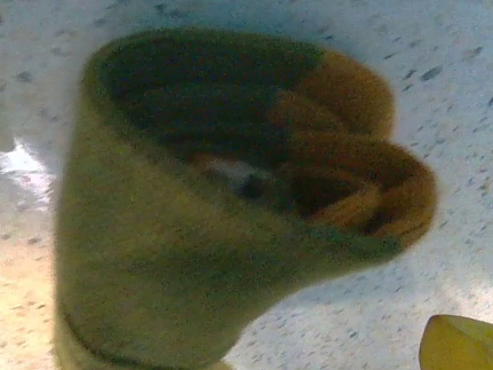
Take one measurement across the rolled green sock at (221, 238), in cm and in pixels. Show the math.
True size ≈ 7.0 cm
Edge pixels: (55, 238), (419, 238)
Apparent size = 419 − 55 = 364 px
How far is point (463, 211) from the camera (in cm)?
16.1
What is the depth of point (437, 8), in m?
0.10
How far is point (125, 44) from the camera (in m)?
0.09
